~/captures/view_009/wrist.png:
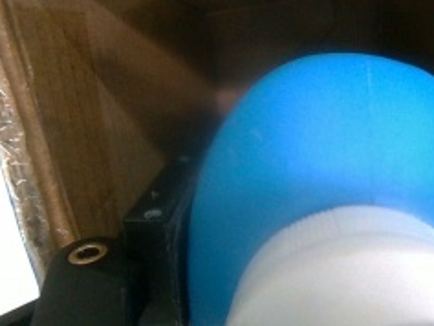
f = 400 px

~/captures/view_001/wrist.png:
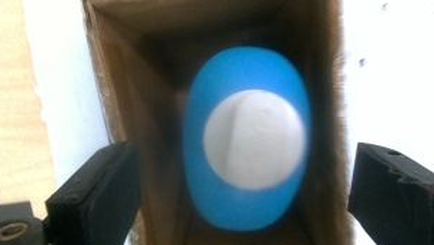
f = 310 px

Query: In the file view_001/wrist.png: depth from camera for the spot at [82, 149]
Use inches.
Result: Around 12.3 inches.
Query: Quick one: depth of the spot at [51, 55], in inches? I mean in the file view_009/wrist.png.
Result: Around 3.1 inches.
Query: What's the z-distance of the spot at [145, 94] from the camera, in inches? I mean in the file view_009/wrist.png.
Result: Around 4.8 inches.
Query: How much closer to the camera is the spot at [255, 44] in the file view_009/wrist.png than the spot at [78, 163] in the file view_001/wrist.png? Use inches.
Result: 3.9 inches.
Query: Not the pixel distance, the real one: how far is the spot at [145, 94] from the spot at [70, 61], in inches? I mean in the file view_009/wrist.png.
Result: Around 1.5 inches.
